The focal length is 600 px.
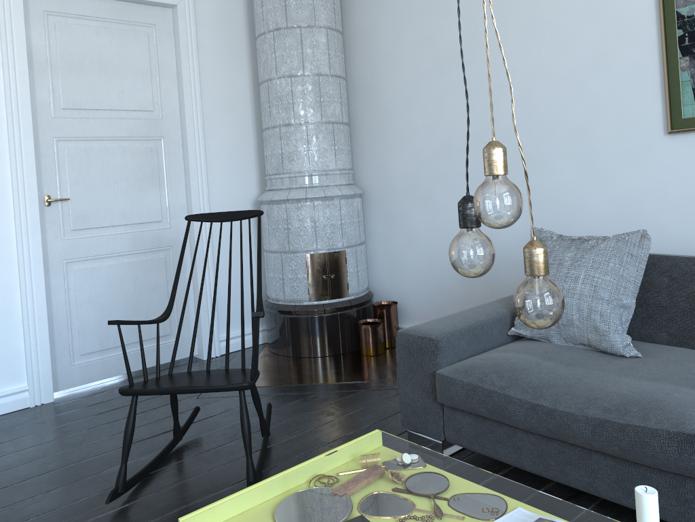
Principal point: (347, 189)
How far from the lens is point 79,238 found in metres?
3.56

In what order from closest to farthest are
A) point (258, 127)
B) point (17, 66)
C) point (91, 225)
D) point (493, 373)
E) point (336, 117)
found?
point (493, 373) → point (17, 66) → point (91, 225) → point (336, 117) → point (258, 127)

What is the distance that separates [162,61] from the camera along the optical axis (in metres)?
3.94

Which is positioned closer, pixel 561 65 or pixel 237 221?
pixel 561 65

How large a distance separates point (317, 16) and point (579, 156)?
1.90 m

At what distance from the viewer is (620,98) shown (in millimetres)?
2856

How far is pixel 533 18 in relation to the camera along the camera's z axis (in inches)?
125

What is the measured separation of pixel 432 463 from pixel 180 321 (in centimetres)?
979

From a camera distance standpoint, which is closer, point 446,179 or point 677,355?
point 677,355

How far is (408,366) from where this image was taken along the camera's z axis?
2.41 metres

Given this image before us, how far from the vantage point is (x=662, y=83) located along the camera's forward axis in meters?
2.71

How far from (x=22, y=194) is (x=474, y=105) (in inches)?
102

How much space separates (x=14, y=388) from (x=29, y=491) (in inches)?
43.8

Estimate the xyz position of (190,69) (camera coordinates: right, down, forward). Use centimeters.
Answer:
(-105, -80, 398)

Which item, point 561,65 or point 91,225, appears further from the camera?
point 91,225

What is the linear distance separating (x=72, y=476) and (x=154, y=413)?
65cm

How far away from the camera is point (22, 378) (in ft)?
10.8

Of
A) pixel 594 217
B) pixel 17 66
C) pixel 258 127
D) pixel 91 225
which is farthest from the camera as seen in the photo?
pixel 258 127

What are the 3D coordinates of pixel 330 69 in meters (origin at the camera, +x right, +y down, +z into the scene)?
(-0.11, -0.80, 3.97)

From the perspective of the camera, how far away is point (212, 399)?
320 cm

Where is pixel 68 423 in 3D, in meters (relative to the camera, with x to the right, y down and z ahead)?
(-1.40, 1.17, 2.99)

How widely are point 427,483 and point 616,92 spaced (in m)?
9.37

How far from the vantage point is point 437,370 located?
2305mm
